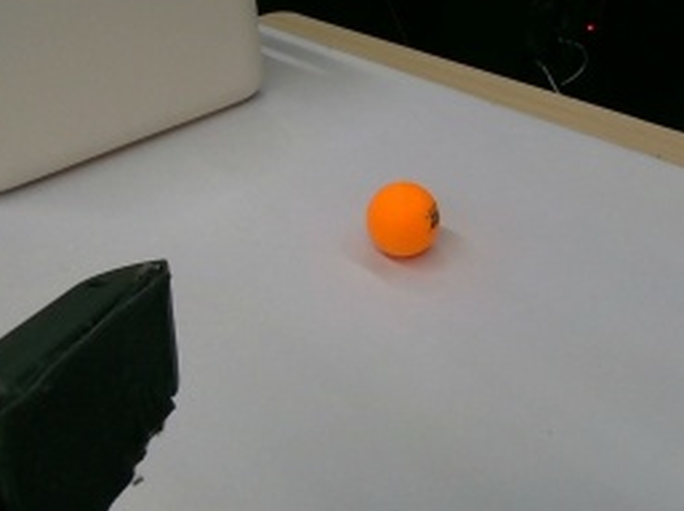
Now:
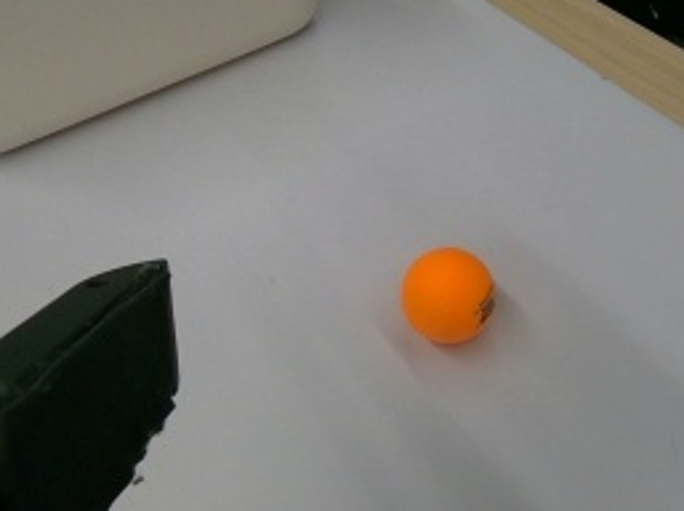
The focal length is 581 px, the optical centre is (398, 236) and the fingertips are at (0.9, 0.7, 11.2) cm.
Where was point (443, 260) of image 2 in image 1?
[395, 188]
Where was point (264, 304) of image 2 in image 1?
[251, 260]
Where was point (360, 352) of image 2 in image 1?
[336, 275]
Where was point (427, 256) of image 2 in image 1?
[383, 189]
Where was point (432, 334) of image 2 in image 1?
[392, 247]
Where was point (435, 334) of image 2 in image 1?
[394, 246]
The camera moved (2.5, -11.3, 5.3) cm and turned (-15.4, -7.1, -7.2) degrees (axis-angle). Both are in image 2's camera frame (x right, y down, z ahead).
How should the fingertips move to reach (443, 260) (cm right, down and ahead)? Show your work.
In image 1: (395, 188)
Lens distortion: small
Corrected for the turn = (395, 188) rotated by (15.4, 7.1, 7.2) degrees = (486, 27)
Disparity in y = 27 - 260 = -233 px
Pixels from centre = 27 - 236 = -209 px
Depth = (focal length * move down - pixels from centre * move ahead) / disparity = (581 * (-11.3) - (-209) * 5.3) / (-233) = (-6565.3 - (-1107.7)) / (-233) = -5457.6 / (-233) = 23.4 cm
Right of the camera = (x - centre x) * depth / focal length = (443 - 398) * 23.4 / 581 = 1.8 cm
Down from the camera = (y - centre y) * depth / focal length = (260 - 236) * 23.4 / 581 = 1.0 cm
From the fingertips = (right, down, depth) - fingertips = (1.8, 1.0, 23.4) - (0.9, 0.7, 11.2) = (0.9, 0.3, 12.2) cm
Between the fingers? no
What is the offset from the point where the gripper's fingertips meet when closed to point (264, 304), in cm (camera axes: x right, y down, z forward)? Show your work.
In image 1: (251, 260)
Lens distortion: small
Corrected for the turn = (251, 260) rotated by (15.4, 7.1, 7.2) degrees = (331, 89)
Disparity in y = 89 - 304 = -215 px
Pixels from centre = 89 - 236 = -147 px
Depth = (focal length * move down - pixels from centre * move ahead) / disparity = (581 * (-11.3) - (-147) * 5.3) / (-215) = (-6565.3 - (-779.1)) / (-215) = -5786.2 / (-215) = 26.9 cm
Right of the camera = (x - centre x) * depth / focal length = (264 - 398) * 26.9 / 581 = -6.2 cm
Down from the camera = (y - centre y) * depth / focal length = (304 - 236) * 26.9 / 581 = 3.1 cm
From the fingertips = (right, down, depth) - fingertips = (-6.2, 3.1, 26.9) - (0.9, 0.7, 11.2) = (-7.1, 2.4, 15.7) cm
Between the fingers? no
